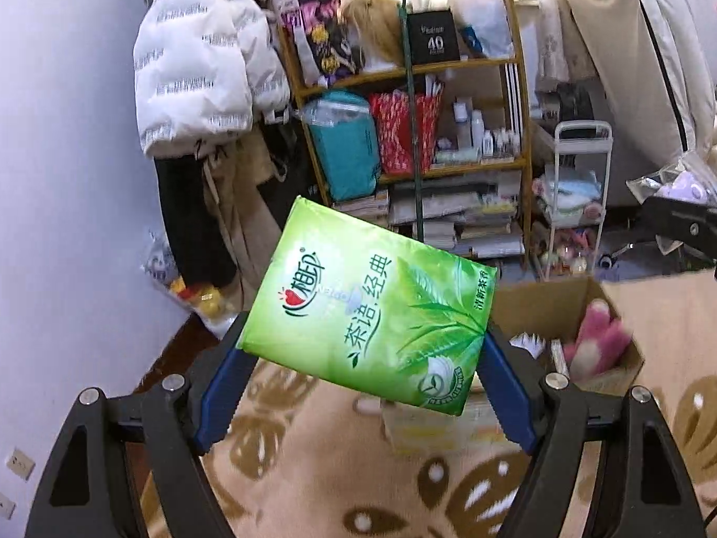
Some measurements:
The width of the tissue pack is 4.9 cm.
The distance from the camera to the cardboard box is 32.9 cm.
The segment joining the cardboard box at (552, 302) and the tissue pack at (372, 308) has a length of 32.9 cm.
